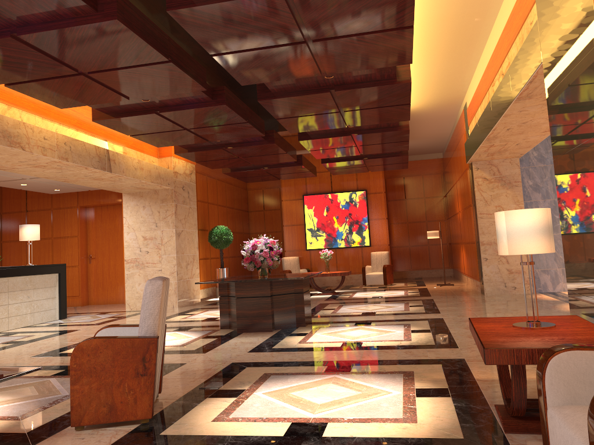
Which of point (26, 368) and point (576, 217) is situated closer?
point (26, 368)

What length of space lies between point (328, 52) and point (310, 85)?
140 centimetres

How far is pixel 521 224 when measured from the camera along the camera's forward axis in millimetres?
3172

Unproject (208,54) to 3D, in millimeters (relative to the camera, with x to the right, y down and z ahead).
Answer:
(-1342, -2245, 7800)

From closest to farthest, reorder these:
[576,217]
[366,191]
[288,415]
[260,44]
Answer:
1. [288,415]
2. [576,217]
3. [260,44]
4. [366,191]

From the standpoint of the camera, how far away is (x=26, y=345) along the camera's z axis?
7.31 metres

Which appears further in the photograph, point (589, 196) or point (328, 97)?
point (328, 97)

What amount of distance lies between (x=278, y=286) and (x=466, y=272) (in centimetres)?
700

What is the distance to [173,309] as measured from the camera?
1144 centimetres

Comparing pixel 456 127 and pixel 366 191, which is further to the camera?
pixel 366 191

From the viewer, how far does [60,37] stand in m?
4.95

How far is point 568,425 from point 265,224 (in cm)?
1671

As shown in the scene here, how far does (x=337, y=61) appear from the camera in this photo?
237 inches

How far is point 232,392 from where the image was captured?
4.13m

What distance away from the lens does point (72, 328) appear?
8954 mm

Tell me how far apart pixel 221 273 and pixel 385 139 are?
5.98 metres

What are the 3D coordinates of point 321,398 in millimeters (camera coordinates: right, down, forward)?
(179, 1460, 3816)

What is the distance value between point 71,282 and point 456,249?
10697 millimetres

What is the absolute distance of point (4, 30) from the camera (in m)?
4.89

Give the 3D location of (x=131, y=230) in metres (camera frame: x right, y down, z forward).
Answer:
(-3.89, 0.67, 12.06)

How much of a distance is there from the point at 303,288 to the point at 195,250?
590 centimetres

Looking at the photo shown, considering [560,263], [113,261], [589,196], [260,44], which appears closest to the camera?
[589,196]

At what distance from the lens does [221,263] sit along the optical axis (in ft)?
45.8
